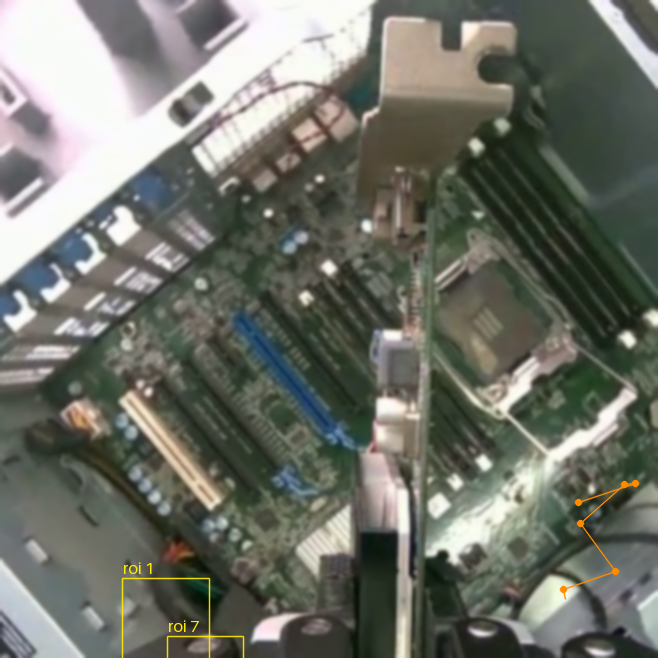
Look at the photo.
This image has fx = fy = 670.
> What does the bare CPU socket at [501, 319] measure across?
6.3 cm
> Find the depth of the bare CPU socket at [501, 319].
41.1 cm
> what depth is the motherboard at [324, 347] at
41.0 cm
